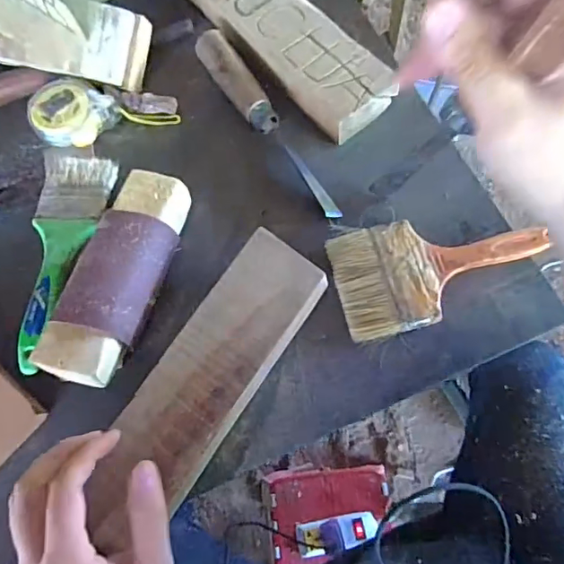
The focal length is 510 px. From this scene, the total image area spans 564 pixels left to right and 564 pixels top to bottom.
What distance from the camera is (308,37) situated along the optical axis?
47.1 cm

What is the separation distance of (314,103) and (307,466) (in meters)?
0.803

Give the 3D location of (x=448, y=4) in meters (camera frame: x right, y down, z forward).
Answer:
(0.069, -0.115, 0.211)

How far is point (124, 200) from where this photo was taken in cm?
41.4

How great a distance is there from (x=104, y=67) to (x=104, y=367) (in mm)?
286

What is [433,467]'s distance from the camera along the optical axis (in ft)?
3.533

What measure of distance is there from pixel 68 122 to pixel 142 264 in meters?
0.178

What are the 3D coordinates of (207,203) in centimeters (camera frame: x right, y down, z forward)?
(-6.7, -7.1, 46.0)

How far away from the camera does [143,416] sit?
0.359 metres

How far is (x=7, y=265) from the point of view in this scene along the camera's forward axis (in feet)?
1.490

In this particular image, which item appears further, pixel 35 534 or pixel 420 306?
pixel 420 306

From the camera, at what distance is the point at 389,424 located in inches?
43.62

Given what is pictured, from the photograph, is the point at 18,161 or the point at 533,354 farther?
the point at 533,354

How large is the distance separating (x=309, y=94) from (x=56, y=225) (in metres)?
0.250

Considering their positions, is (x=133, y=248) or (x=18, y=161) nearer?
(x=133, y=248)

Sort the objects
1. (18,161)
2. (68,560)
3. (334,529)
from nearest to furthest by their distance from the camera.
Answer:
(68,560), (18,161), (334,529)

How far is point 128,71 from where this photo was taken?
488 millimetres

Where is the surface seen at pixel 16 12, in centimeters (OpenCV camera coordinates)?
(-20.6, -21.0, 39.6)

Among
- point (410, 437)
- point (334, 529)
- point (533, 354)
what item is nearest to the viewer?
point (533, 354)

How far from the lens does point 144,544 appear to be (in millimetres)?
305

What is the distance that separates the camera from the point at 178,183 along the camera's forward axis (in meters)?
0.429

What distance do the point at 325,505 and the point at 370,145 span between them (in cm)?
64.5

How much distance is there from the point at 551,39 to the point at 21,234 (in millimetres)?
434
